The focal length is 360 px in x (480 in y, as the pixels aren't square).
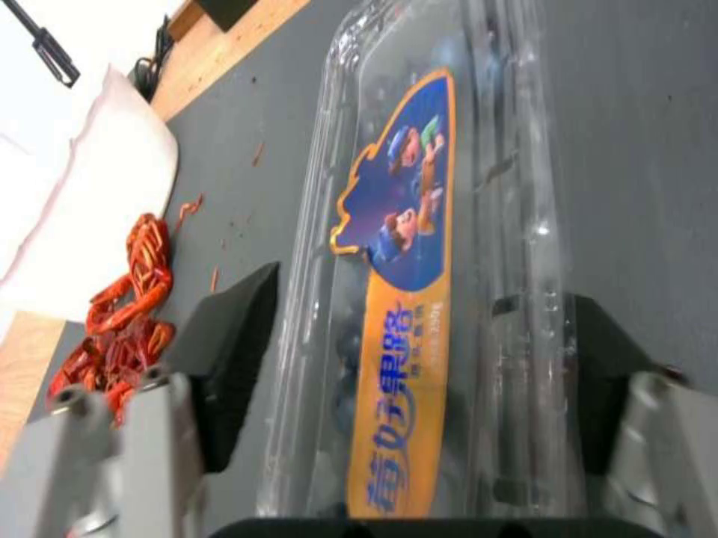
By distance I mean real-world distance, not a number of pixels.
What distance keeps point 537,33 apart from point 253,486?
0.209 meters

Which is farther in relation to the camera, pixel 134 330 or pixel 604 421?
pixel 134 330

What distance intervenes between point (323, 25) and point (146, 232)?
0.652 ft

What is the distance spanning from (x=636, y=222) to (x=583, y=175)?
2.2 cm

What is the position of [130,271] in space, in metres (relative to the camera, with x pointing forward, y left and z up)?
(0.304, 0.193, 0.000)

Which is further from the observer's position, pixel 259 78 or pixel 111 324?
pixel 259 78

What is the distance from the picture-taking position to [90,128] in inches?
12.03

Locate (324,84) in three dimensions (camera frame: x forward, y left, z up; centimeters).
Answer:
(26.5, 2.6, 10.3)

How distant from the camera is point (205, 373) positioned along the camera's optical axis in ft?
0.283

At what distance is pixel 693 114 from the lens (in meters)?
0.117

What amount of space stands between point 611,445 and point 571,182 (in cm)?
7.3

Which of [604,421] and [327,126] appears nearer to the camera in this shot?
[604,421]

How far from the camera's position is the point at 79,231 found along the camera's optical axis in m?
0.306

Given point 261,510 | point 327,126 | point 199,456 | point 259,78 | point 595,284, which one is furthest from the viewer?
point 259,78

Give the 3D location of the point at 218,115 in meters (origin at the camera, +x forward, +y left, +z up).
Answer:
(0.377, 0.147, 0.123)

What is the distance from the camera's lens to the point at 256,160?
29.2cm

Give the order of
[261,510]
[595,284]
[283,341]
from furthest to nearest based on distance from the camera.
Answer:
[283,341]
[261,510]
[595,284]

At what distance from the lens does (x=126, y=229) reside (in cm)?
33.4

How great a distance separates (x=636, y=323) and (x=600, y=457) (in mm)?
36

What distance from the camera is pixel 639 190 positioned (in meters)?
0.119

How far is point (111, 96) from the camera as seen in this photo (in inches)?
12.83

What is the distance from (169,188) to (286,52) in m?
0.162

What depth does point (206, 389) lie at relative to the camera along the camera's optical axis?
0.085 m
